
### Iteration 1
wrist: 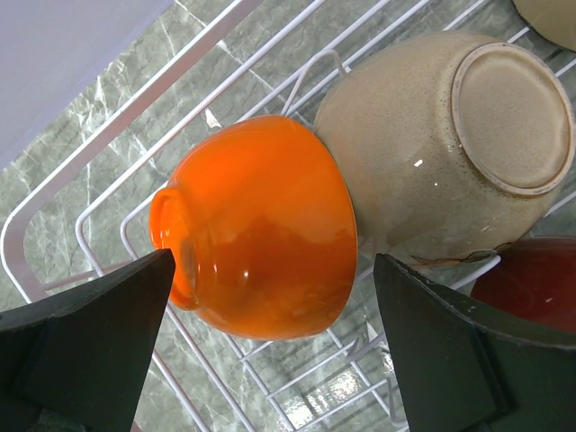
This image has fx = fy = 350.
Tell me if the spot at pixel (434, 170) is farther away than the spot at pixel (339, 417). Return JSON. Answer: {"value": false}
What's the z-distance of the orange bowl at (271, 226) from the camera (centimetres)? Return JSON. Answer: {"value_cm": 14}
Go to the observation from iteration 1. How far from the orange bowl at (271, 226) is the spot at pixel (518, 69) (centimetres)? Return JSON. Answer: {"value_cm": 11}
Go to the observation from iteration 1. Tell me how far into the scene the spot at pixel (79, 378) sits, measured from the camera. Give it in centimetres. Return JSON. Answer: {"value_cm": 8}

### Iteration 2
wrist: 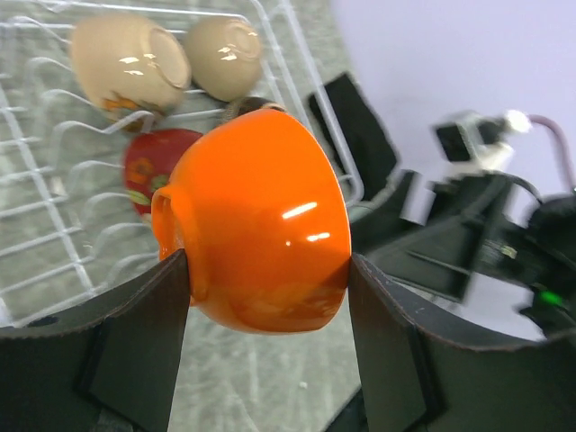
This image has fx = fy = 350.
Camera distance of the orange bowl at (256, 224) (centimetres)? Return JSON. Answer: {"value_cm": 13}
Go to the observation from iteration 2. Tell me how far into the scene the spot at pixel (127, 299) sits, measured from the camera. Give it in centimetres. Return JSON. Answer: {"value_cm": 9}
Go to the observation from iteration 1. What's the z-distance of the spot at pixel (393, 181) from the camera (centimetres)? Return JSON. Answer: {"value_cm": 13}
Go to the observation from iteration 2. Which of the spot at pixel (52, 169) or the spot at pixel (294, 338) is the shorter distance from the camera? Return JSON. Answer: {"value": "spot at pixel (52, 169)"}
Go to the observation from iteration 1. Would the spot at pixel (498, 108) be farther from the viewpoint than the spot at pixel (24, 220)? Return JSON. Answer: {"value": false}
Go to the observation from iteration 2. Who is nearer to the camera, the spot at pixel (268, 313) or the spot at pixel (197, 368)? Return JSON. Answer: {"value": "spot at pixel (268, 313)"}
